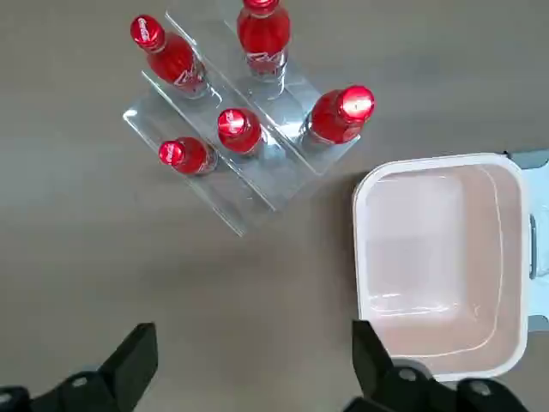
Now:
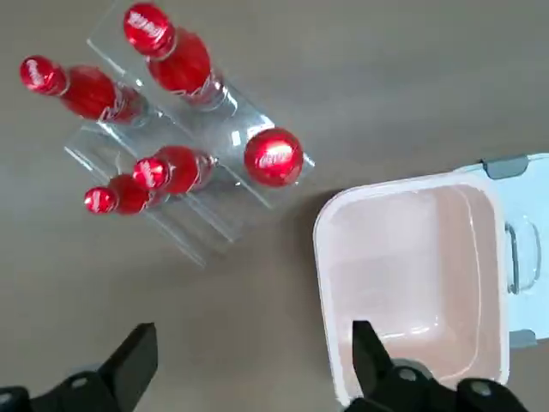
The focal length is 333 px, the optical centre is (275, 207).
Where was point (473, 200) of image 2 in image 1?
[499, 182]
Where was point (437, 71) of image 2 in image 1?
[469, 66]
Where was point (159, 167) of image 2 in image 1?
[241, 118]
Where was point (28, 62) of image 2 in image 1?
[139, 19]
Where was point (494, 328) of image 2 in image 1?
[514, 302]
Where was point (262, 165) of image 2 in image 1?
[346, 110]
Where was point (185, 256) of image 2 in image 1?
[224, 225]
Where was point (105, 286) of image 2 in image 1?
[147, 249]
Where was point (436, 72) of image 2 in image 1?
[468, 67]
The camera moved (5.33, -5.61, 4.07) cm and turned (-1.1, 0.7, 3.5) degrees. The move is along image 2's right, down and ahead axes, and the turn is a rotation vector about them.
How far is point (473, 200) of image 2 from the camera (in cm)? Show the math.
Same point in image 1: (499, 182)
Lens distortion: small
Corrected for the turn = (499, 182) rotated by (1.1, -0.7, -3.5) degrees = (491, 162)
Shift in y = 162 - 200 = -38 px
Pixels from centre = 162 - 207 = -45 px
Depth = (focal length * move down - pixels from centre * move ahead) / shift = (333 * (-5.61) - (-45) * 4.07) / (-38) = (-1868.13 - (-183.15)) / (-38) = -1684.98 / (-38) = 44.3 cm
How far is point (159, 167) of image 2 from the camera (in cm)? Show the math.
Same point in image 1: (241, 118)
Lens distortion: small
Corrected for the turn = (241, 118) rotated by (1.1, -0.7, -3.5) degrees = (231, 113)
Shift in x = 231 - 159 = 72 px
Pixels from centre = 231 - 275 = -44 px
Depth = (focal length * move right - pixels from centre * move ahead) / shift = (333 * 5.33 - (-44) * 4.07) / 72 = (1774.89 - (-179.08)) / 72 = 1953.97 / 72 = 27.1 cm
